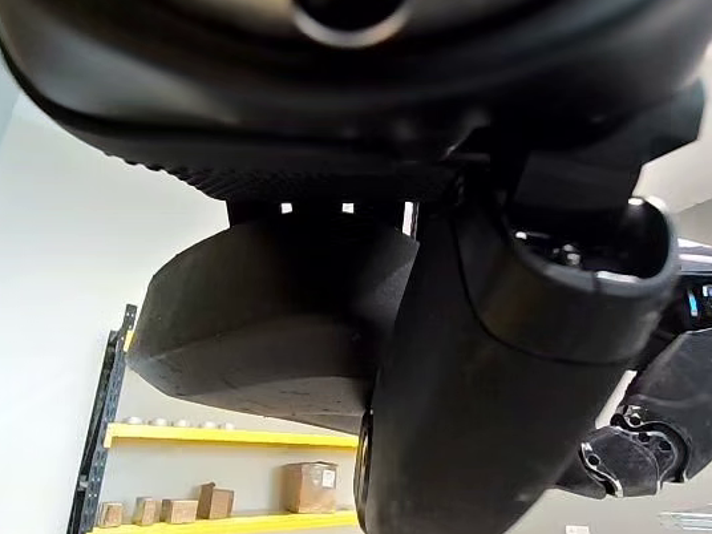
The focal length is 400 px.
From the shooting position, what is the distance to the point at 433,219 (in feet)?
0.22

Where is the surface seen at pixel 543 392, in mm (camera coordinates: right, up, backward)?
(29, -19, -60)

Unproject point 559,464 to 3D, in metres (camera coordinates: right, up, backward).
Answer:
(0.036, -0.035, -0.069)

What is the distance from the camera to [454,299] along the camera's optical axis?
0.06m

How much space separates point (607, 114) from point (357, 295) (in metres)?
0.05

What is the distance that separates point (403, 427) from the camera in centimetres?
7.3

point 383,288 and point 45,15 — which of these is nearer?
point 45,15

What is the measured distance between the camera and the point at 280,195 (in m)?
0.08

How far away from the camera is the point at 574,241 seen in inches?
2.39

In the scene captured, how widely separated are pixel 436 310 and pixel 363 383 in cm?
3.5

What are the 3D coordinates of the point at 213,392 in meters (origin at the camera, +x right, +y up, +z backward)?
(-0.038, -0.034, -0.103)

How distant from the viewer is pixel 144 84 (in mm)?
52

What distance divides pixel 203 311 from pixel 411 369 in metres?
0.05

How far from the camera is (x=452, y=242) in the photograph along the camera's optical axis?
60 mm

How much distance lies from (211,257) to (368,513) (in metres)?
0.07

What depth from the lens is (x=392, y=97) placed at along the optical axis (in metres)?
0.05

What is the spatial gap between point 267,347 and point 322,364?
0.042 ft

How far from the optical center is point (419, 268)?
6.9 cm

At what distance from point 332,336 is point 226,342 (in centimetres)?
2.6

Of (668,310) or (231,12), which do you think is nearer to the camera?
(231,12)

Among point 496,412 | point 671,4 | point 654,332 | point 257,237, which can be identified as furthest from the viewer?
point 654,332

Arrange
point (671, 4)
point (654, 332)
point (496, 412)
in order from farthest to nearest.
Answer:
point (654, 332)
point (496, 412)
point (671, 4)

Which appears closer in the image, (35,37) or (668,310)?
(35,37)
